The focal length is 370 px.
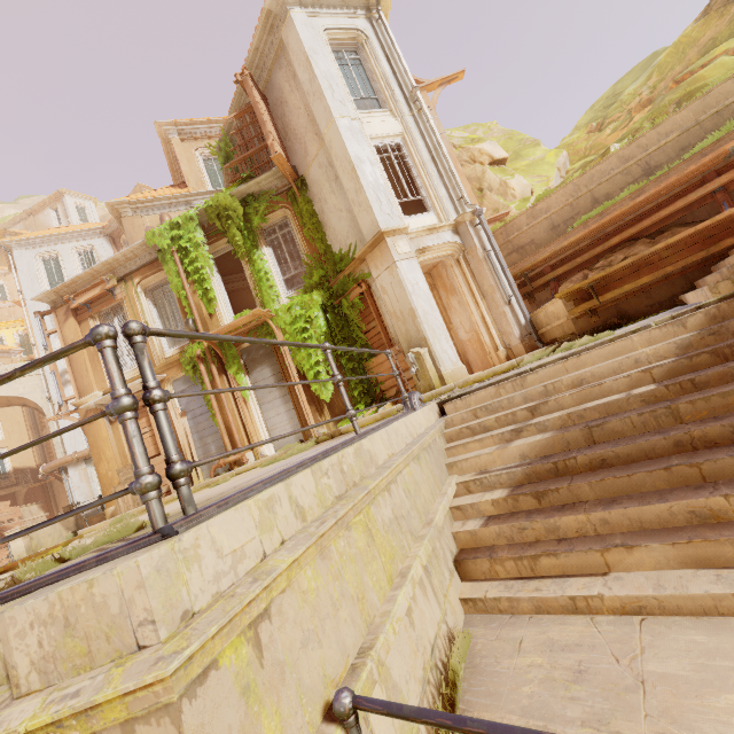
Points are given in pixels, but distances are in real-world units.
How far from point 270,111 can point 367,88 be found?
141 inches

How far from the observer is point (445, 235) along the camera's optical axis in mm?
10961

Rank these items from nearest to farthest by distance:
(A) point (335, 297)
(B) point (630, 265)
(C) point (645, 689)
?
(C) point (645, 689) < (B) point (630, 265) < (A) point (335, 297)

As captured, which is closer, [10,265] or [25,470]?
[10,265]

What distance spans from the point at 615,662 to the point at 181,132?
23.6 meters

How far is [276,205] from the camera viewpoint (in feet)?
42.1

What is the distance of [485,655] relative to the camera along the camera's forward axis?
292 centimetres

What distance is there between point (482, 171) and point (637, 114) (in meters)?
9.21

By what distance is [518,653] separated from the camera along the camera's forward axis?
2.81 meters

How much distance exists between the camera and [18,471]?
95.8 feet

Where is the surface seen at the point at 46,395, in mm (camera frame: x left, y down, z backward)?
(21440, 1879, -24547)

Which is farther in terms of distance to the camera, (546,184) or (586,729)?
(546,184)

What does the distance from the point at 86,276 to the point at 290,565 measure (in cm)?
1668

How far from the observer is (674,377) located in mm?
4000

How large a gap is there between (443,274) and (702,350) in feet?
30.3

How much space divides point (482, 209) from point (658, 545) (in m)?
9.98

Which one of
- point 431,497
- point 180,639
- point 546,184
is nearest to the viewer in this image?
point 180,639

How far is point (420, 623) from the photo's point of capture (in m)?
2.69

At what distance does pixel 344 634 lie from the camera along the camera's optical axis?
6.33 ft

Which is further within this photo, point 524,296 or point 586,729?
point 524,296

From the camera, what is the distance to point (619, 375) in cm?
446

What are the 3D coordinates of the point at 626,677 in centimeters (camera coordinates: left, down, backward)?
(-162, 194, -229)

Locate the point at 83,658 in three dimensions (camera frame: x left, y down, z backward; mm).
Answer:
(974, 1002, -1260)
